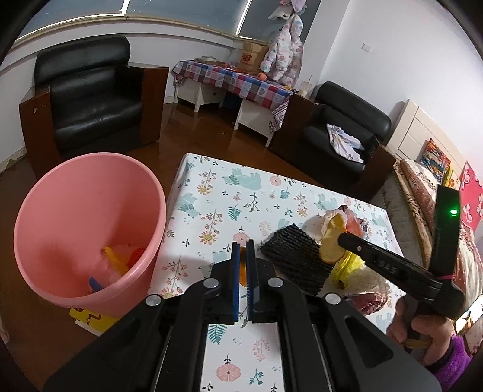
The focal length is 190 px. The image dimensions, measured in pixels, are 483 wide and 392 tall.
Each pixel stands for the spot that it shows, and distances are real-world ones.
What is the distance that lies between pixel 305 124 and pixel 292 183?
1087 millimetres

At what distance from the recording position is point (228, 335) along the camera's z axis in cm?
15.0

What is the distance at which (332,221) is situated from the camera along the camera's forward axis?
0.223 meters

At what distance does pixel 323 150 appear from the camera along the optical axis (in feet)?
3.954

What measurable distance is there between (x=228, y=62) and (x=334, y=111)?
1.232 metres

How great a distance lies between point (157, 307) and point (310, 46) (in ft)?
7.055

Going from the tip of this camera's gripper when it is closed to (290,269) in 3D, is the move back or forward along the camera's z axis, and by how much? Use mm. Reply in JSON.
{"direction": "forward", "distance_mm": 84}

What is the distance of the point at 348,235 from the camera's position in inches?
8.02

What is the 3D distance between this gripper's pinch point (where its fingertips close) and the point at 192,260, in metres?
0.096

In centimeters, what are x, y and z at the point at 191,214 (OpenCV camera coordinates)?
(-6.8, 2.1, 24.0)

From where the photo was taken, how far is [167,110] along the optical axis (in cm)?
165.8

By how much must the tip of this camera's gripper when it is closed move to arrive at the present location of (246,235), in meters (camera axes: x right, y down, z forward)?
(0.006, 0.015, 0.119)

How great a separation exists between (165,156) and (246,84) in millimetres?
887

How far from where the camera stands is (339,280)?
220 millimetres

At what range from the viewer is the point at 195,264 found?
0.647 ft

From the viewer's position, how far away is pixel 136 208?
0.259 meters

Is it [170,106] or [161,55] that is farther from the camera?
[170,106]

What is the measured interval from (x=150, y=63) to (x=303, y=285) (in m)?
2.010

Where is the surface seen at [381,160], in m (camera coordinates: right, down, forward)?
(0.968, -0.266, 1.016)

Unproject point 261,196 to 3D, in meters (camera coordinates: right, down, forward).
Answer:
(0.032, -0.004, 0.313)

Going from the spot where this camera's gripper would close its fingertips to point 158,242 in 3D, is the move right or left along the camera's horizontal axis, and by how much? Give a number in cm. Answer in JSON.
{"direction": "left", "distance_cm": 8.1}

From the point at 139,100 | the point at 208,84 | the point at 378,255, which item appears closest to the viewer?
the point at 378,255

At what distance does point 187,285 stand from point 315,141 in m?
1.302

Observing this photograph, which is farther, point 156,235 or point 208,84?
point 208,84

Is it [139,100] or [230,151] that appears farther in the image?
[230,151]

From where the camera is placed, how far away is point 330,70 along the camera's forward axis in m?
1.418

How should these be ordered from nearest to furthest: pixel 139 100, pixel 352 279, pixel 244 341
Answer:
1. pixel 244 341
2. pixel 352 279
3. pixel 139 100
